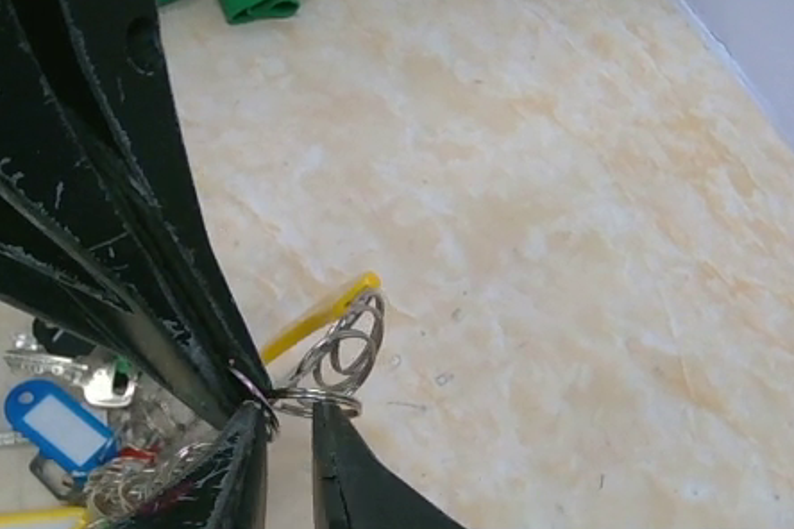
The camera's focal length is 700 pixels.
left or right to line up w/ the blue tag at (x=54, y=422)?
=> Left
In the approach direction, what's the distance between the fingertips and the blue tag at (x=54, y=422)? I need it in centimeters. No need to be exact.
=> 6 centimeters
